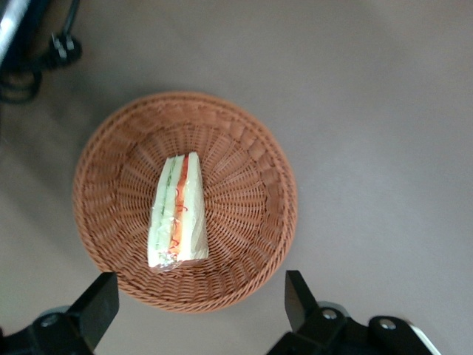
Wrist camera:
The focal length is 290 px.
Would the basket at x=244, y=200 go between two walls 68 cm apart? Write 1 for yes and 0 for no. 1
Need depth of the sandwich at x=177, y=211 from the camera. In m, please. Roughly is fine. That's 0.34 m.
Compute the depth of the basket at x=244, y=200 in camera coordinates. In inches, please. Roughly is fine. 16 in from the camera.
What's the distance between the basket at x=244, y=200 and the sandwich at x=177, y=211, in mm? 114 mm or so.
